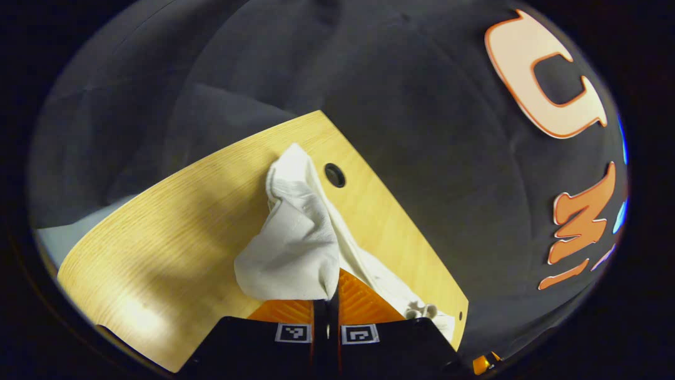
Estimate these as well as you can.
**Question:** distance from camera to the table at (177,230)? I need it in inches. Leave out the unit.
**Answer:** 5.8

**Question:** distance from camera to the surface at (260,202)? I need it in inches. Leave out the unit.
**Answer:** 9.4

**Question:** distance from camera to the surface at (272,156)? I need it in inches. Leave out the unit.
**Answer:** 11.6

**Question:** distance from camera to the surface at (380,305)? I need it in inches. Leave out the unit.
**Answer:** 3.5

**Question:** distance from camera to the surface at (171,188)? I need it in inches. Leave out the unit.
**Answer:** 6.3

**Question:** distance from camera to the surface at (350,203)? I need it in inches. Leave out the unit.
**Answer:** 14.7

